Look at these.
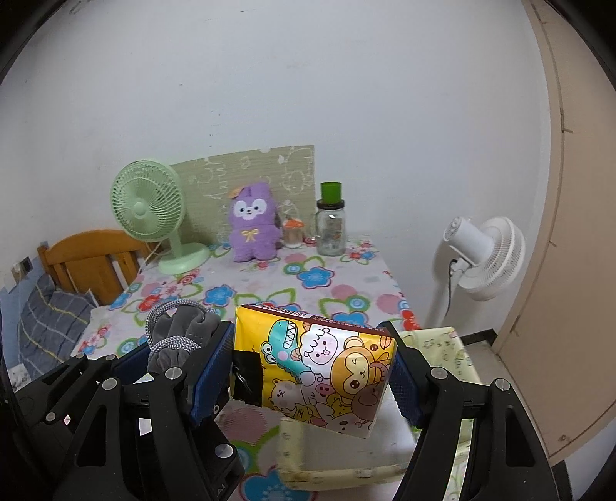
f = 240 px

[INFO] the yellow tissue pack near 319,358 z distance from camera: 4 in
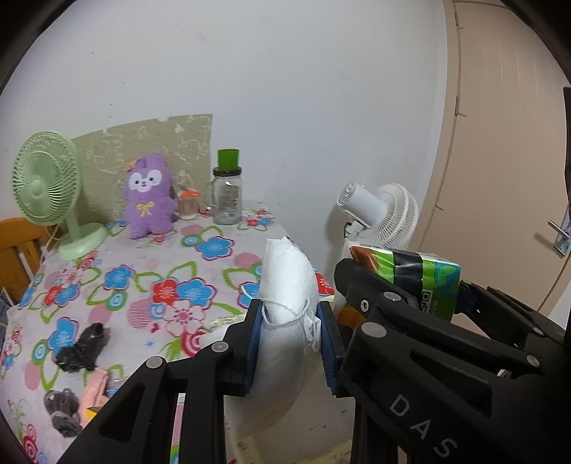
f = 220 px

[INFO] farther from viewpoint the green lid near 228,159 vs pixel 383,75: pixel 383,75
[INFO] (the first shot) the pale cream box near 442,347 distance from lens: 10 in
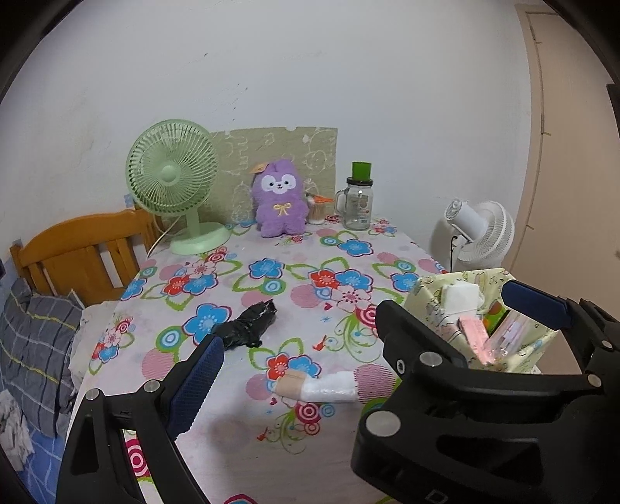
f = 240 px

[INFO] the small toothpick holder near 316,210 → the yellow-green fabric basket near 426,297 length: 19 in
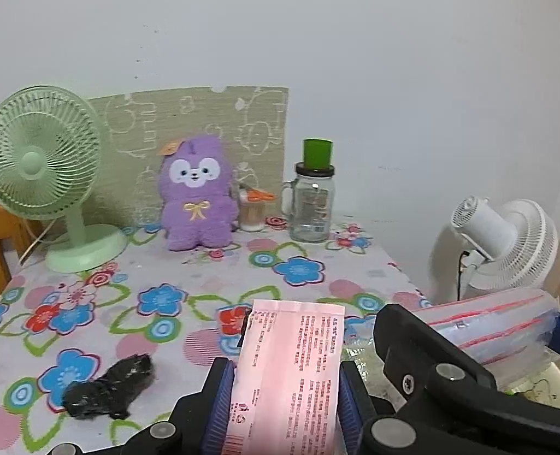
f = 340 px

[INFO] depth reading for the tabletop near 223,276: 20 in
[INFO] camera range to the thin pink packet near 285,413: 4 in
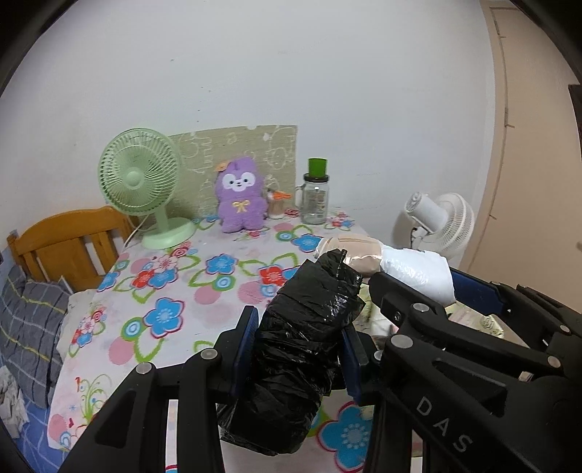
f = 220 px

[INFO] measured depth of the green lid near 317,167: 23 in
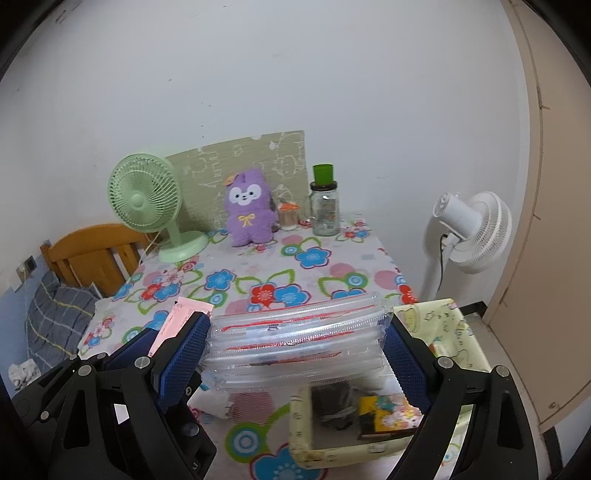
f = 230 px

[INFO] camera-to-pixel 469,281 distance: 37 in
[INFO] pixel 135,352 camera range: 4 in
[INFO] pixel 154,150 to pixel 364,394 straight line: 33 in
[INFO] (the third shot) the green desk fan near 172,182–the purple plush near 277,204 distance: 11 in
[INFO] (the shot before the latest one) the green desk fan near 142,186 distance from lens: 16 in
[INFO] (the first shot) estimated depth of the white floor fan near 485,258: 23 in
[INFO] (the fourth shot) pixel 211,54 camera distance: 23 in
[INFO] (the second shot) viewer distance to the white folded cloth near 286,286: 4 in
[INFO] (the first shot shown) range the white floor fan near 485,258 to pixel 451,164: 13 in
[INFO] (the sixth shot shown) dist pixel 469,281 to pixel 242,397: 48 in
